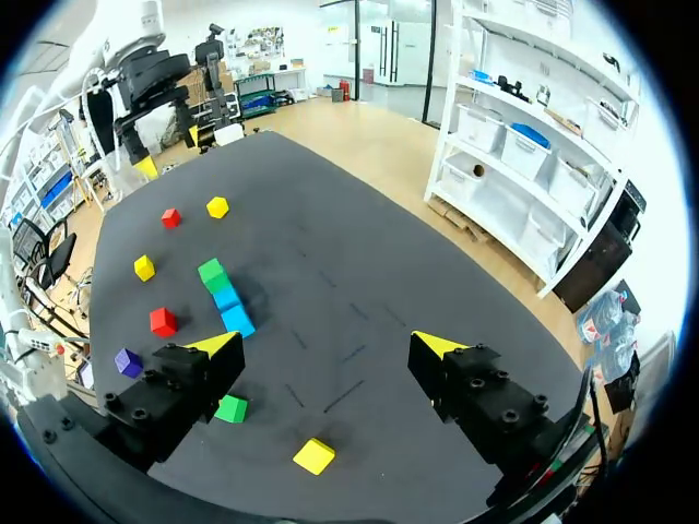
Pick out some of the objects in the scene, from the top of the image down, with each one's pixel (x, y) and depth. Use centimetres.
1. white plastic bin: [481, 128], 95.8 cm
2. white plastic bin: [458, 177], 126.9 cm
3. yellow cube: [218, 207], 41.2 cm
4. red cube: [170, 218], 39.4 cm
5. yellow cube: [144, 268], 31.0 cm
6. green cube: [213, 275], 26.4 cm
7. blue cube: [227, 298], 27.6 cm
8. blue cube: [235, 319], 25.8 cm
9. red cube: [163, 323], 24.4 cm
10. green cube: [232, 409], 18.5 cm

